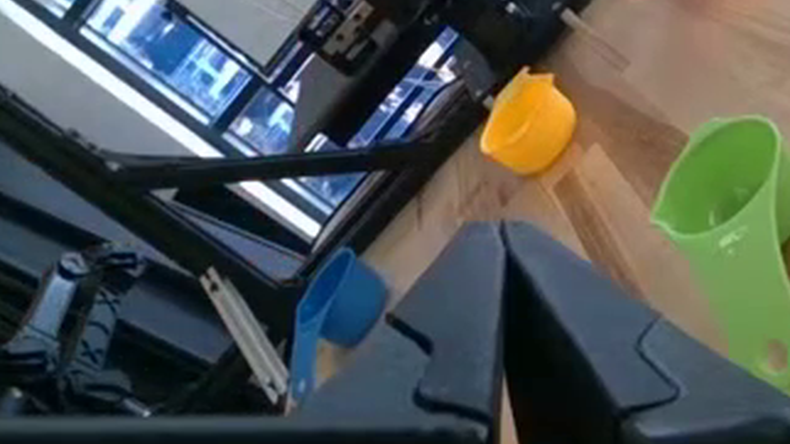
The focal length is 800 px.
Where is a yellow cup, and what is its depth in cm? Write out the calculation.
Position in the image: (526, 136)
Edge pixels: (510, 167), (554, 79)
Apparent size = √((554 − 510)² + (167 − 79)²) = 98 px
Real size ≈ 7.5 cm
Distance from the camera = focal length × real size / apparent size = 800 × 7.5 / 98 = 61.2 cm
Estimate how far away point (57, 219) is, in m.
3.064
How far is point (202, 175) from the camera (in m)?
0.792
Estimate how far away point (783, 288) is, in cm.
29.2
